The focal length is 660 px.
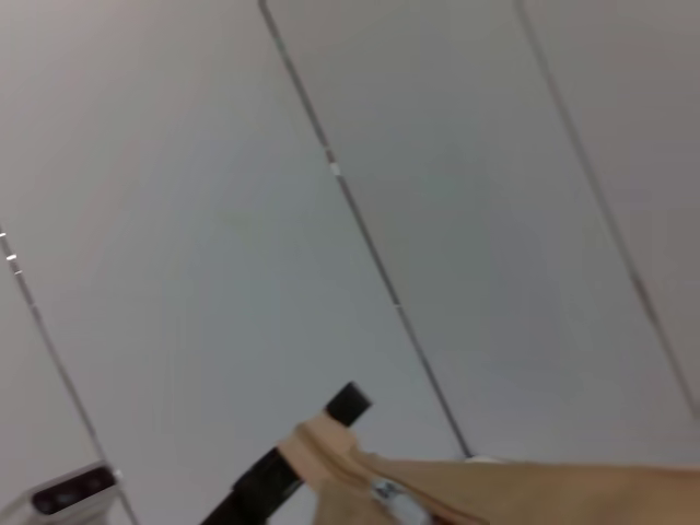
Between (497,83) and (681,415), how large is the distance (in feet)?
1.210

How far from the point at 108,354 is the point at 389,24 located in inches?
19.39

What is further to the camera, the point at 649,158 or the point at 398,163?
the point at 398,163

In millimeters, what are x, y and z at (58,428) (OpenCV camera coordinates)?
(-328, 180, 734)

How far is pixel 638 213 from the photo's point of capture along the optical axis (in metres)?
0.626

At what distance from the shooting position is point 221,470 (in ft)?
2.613

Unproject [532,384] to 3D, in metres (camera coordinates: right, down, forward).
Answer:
(0.200, 0.138, 0.763)

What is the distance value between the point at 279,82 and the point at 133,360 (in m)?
0.404

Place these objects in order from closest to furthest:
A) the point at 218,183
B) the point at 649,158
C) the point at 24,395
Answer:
the point at 649,158 < the point at 24,395 < the point at 218,183

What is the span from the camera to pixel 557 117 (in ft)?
2.082

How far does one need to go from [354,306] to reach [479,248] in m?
0.210

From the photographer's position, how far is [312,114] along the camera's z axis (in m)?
0.898

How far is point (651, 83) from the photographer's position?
0.588 meters

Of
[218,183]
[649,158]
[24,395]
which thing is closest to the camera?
[649,158]

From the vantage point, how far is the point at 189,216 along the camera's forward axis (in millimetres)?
821

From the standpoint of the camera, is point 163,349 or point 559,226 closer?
point 559,226

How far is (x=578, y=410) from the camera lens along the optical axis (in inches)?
28.50

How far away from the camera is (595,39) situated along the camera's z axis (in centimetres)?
60.7

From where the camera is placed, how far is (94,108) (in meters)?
0.793

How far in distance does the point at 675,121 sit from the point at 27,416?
2.334 ft

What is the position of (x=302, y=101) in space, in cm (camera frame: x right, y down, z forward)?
(-7.5, -22.1, 89.8)

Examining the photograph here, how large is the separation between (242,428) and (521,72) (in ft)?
1.694

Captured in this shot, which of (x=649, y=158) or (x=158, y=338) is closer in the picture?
(x=649, y=158)
